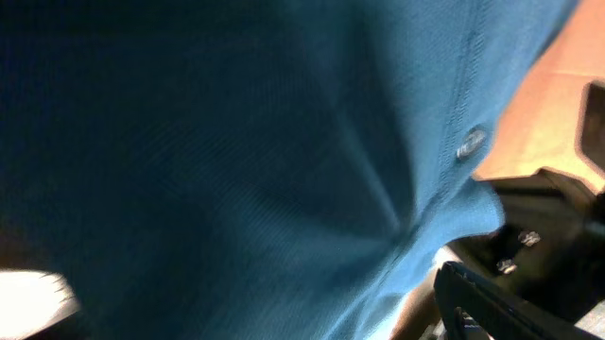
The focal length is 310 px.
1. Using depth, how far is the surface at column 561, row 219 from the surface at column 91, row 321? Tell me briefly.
Roughly 7.6 inches in a straight line.
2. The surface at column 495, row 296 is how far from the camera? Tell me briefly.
Close to 2.8 inches.
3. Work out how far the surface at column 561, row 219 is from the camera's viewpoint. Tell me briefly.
5.9 inches.
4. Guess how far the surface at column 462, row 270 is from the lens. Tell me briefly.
About 3.4 inches from the camera.
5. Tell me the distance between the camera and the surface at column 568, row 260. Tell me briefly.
That's 6.1 inches.
